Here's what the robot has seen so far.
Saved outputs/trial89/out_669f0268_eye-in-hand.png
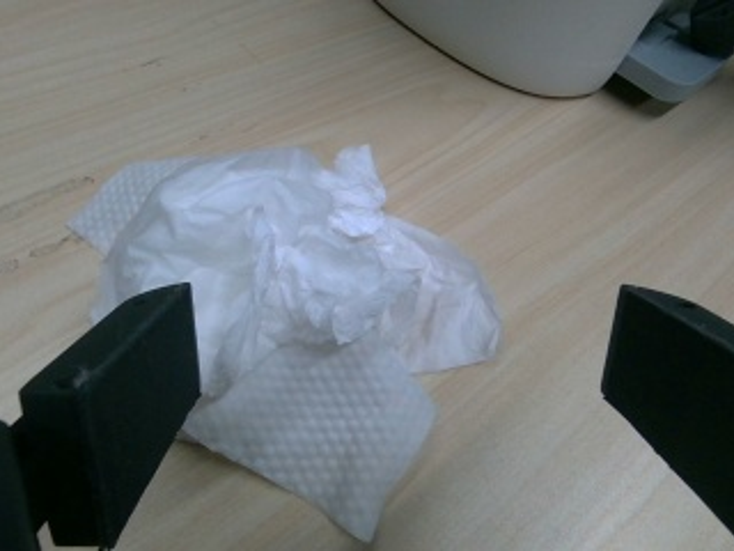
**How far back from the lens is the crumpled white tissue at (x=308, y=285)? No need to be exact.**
about 14 cm

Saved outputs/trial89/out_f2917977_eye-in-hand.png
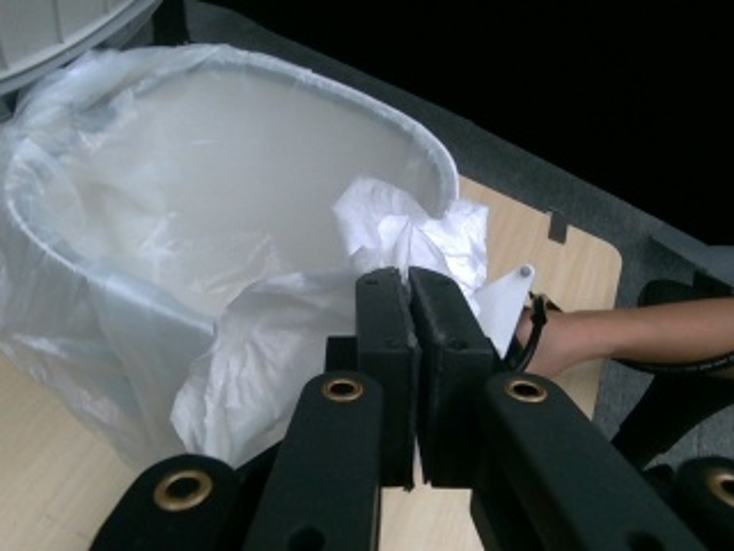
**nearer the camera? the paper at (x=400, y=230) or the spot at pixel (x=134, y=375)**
the paper at (x=400, y=230)

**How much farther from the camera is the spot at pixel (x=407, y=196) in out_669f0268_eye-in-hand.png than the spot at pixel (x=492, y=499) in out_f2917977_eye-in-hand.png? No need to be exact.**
13 cm

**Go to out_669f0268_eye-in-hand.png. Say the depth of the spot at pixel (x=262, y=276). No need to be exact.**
about 14 cm

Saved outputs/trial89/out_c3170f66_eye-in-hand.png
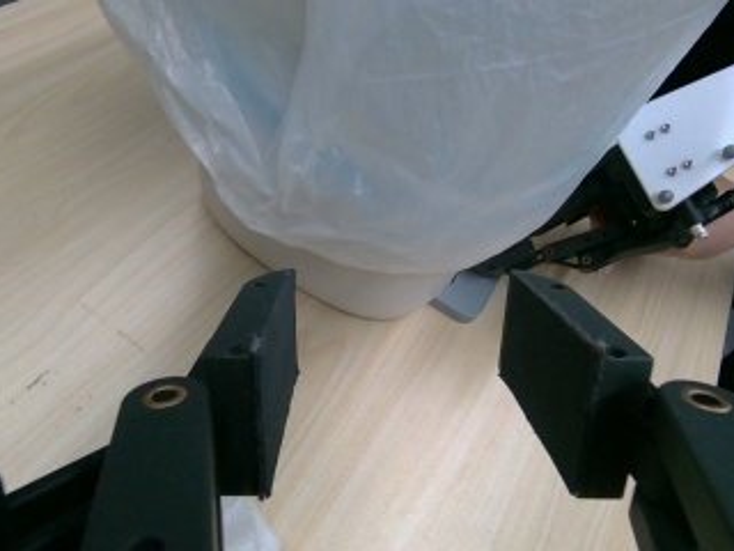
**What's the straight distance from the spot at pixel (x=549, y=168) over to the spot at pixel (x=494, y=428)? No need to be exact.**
about 17 cm

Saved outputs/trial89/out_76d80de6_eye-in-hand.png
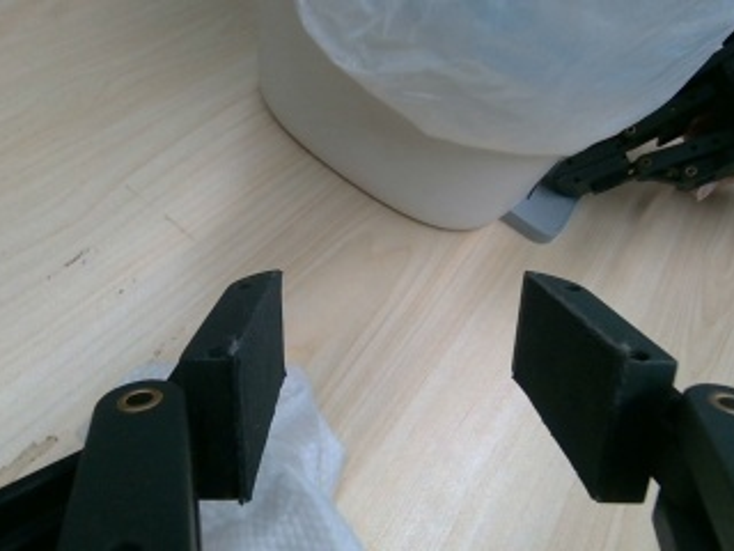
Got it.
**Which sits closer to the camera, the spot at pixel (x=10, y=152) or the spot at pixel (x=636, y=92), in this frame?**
the spot at pixel (x=636, y=92)

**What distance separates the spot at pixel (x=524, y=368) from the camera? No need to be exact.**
about 10 cm

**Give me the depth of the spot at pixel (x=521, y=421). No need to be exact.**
about 24 cm

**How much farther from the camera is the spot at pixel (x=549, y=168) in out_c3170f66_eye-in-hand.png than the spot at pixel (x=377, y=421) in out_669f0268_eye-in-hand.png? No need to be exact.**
4 cm

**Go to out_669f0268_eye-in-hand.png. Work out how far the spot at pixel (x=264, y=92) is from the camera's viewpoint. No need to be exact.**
about 23 cm

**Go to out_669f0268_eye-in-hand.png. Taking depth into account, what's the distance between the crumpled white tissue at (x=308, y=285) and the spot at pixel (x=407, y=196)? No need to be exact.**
about 8 cm

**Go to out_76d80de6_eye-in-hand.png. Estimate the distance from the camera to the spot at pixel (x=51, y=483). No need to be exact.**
about 6 cm

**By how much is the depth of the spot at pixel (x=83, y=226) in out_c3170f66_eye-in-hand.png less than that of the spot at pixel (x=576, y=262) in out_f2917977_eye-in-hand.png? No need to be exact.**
29 cm

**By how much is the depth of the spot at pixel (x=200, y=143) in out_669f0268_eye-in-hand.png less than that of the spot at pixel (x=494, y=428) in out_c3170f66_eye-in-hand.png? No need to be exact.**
9 cm

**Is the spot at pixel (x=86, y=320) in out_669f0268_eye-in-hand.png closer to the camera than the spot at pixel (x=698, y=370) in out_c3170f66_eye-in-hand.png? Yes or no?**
yes

